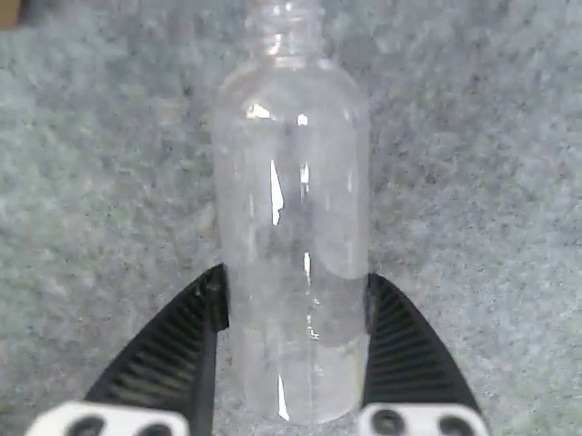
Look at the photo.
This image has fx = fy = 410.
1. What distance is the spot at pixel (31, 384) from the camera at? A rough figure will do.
16 centimetres, roughly.
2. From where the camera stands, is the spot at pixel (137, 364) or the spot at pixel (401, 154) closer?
The spot at pixel (137, 364) is closer.
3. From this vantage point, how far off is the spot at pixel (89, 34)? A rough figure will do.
The camera is 13 centimetres from the spot at pixel (89, 34).
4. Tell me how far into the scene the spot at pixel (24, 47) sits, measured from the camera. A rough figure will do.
It's roughly 13 centimetres from the lens.
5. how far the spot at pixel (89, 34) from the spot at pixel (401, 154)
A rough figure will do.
Close to 11 centimetres.
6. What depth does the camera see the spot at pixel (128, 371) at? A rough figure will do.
Maybe 9 centimetres.
